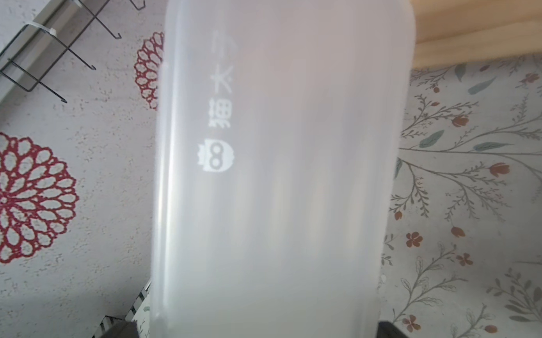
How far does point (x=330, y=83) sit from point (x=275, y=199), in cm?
around 4.0 cm
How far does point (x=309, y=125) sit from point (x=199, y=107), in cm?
around 3.6 cm
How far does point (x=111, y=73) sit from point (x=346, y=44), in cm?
around 52.8 cm
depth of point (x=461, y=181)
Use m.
around 0.298 m
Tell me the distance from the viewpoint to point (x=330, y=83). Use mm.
around 91 mm
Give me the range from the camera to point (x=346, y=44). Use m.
around 0.093 m
